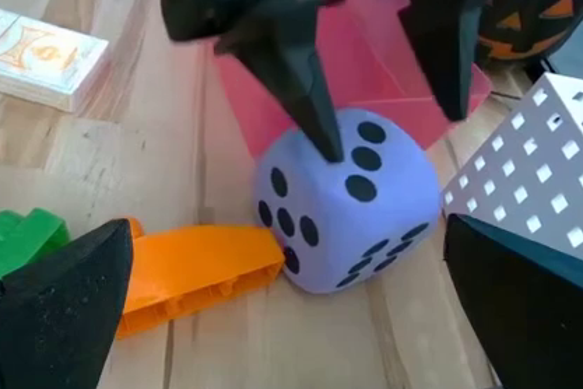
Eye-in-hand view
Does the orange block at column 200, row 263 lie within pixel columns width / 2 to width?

no

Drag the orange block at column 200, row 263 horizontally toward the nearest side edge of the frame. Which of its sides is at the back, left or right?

right

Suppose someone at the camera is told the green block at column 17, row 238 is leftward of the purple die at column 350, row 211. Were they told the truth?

yes

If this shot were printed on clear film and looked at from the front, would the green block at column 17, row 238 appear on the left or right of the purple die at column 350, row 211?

left

